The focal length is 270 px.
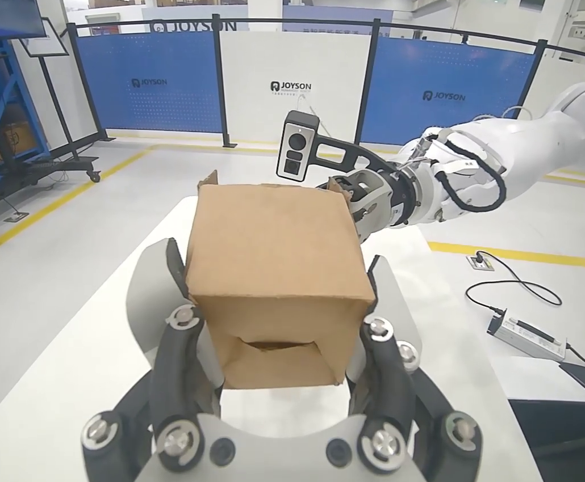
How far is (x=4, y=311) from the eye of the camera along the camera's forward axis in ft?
3.549

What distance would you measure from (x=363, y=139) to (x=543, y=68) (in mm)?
1752

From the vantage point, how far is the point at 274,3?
3597 millimetres

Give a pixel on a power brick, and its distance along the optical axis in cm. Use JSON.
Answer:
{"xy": [526, 336], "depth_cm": 106.4}

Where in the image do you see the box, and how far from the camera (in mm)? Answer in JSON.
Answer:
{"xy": [278, 258], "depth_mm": 101}

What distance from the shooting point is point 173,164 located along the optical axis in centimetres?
262.4

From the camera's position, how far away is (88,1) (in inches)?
122.94

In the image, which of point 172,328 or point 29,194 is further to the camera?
point 29,194

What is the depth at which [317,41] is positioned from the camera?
2.490 m

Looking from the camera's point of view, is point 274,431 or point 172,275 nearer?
point 172,275

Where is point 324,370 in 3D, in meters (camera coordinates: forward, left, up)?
(0.116, -0.014, -0.057)

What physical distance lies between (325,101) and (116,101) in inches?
89.89

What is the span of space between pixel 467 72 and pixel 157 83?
9.889 ft

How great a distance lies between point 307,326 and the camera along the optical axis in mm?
98

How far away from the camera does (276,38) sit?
251.1cm

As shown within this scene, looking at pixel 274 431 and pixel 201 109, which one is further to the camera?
pixel 201 109

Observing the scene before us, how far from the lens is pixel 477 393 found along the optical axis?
325 mm

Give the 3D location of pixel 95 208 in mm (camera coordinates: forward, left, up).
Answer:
(1867, 1400, 236)

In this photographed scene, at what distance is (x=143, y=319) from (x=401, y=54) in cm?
313.0
